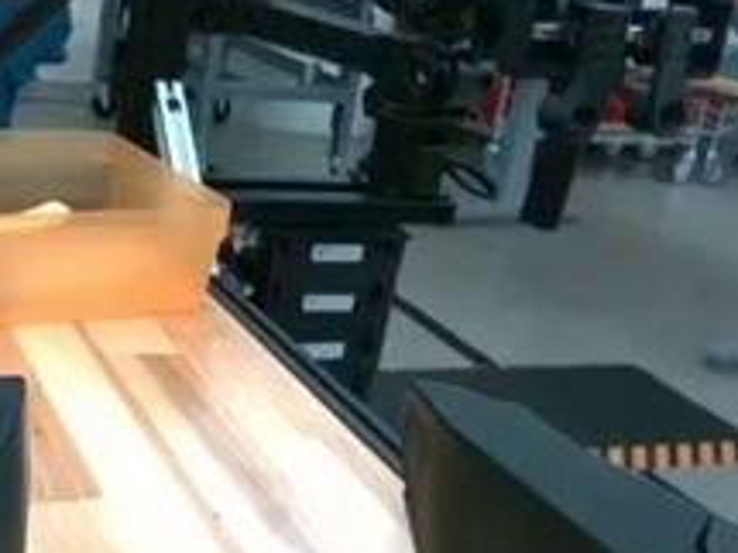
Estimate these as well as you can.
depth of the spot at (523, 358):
126.2 in
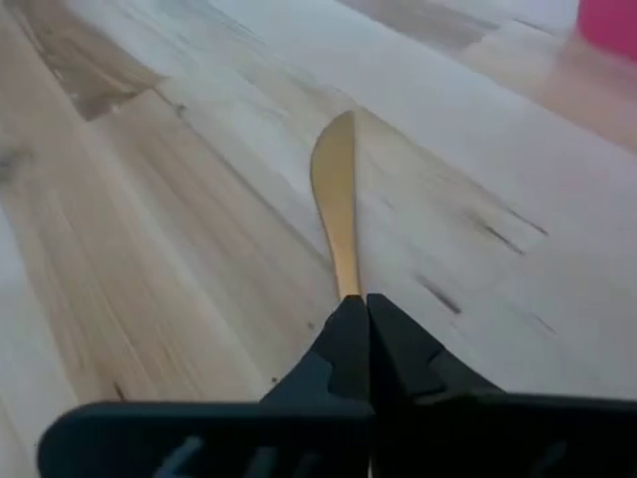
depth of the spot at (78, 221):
6.1 in
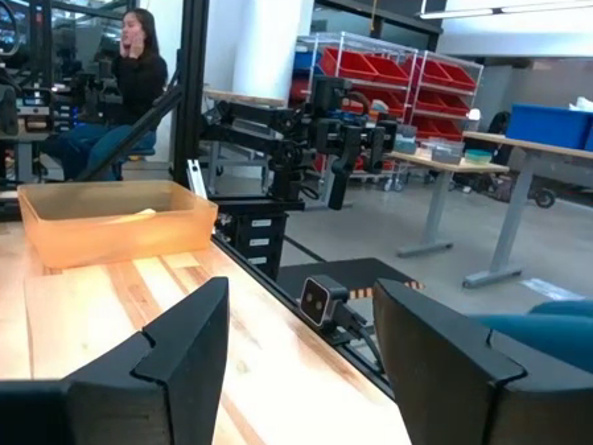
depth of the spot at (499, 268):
129.4 in
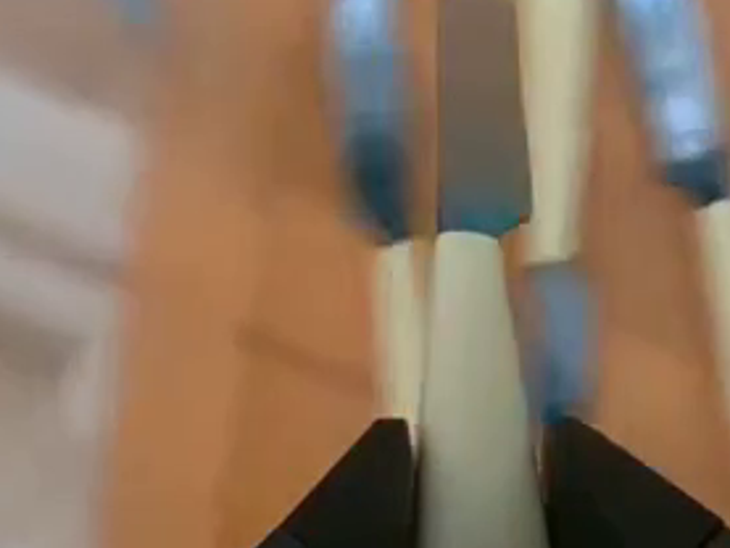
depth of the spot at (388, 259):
8.8 in
